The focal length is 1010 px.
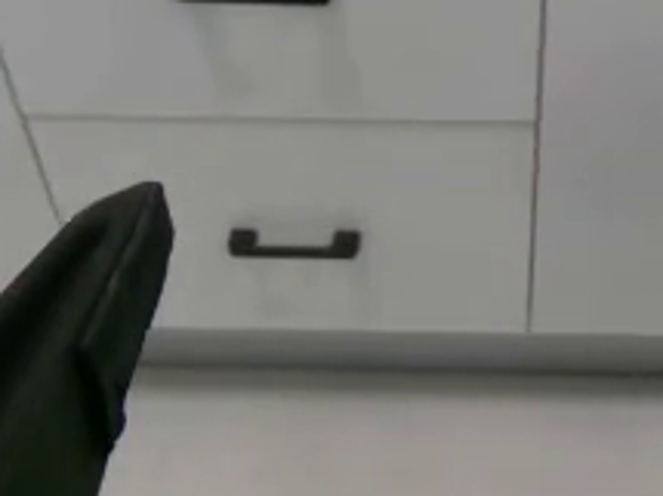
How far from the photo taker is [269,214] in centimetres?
79.0

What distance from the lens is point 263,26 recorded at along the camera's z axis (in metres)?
0.689

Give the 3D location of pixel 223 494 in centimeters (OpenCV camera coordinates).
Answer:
(-8.7, 21.2, 87.1)

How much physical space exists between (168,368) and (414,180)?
35.2 centimetres

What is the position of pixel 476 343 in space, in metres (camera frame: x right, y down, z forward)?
(0.135, 0.089, 0.899)

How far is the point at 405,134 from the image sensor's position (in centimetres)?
72.5

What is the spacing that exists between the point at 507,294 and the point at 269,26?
287 millimetres

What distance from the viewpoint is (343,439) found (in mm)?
898

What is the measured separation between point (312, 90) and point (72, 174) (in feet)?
0.661

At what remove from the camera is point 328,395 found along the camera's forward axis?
93.5cm

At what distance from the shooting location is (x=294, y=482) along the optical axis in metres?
0.873

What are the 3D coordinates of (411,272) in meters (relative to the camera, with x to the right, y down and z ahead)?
(0.068, 0.022, 0.806)

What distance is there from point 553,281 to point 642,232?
0.278 feet

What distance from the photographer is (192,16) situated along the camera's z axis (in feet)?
2.278

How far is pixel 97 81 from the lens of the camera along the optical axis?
2.417 ft

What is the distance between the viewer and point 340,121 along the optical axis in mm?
728

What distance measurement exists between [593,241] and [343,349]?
27.2 centimetres
